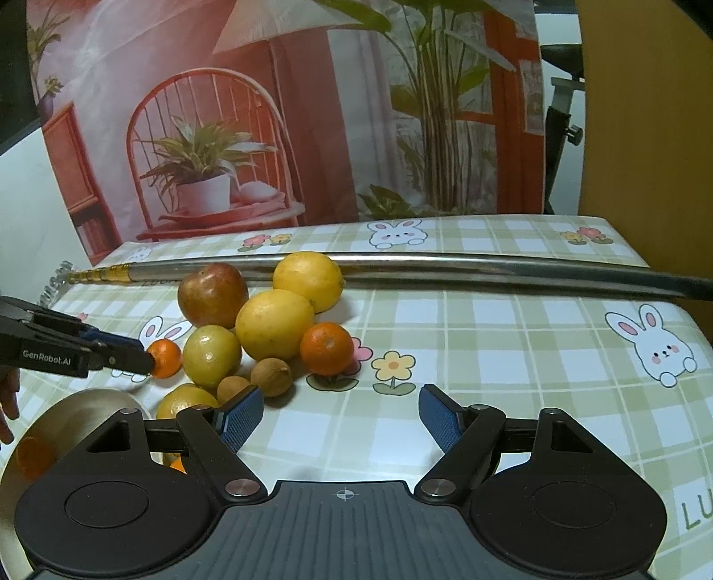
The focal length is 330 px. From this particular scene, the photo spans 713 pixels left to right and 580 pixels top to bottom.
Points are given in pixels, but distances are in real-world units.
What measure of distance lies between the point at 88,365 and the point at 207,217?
61.6 cm

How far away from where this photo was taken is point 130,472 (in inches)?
2.12

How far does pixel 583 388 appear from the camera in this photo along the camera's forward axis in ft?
0.593

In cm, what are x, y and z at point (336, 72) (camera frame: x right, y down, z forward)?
(-1.1, -42.7, 48.5)

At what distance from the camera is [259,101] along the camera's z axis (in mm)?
531

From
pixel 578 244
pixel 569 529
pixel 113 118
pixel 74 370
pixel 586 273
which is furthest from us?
pixel 113 118

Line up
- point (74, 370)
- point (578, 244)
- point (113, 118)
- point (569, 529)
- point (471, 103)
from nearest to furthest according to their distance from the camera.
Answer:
point (569, 529), point (74, 370), point (578, 244), point (471, 103), point (113, 118)

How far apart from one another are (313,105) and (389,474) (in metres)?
0.598

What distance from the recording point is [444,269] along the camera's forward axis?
0.937 ft

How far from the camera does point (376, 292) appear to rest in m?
0.308

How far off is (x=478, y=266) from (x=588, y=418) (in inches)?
6.34

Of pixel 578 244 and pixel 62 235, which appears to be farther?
pixel 62 235

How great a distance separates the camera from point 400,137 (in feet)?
1.797

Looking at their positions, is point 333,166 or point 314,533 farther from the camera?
point 333,166

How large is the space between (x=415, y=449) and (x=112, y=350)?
207 mm

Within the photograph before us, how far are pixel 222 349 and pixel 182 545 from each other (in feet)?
0.667

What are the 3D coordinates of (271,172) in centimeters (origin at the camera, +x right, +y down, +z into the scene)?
(-14.6, -28.4, 62.7)

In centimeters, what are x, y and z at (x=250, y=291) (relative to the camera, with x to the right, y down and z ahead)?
(-9.8, -2.3, 34.7)

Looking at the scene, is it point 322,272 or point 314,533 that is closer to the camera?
point 314,533

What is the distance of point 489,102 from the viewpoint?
1.543ft

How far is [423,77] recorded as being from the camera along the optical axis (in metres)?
0.467

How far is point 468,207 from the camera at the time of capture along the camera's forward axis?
0.601 meters

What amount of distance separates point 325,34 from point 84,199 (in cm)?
75.2
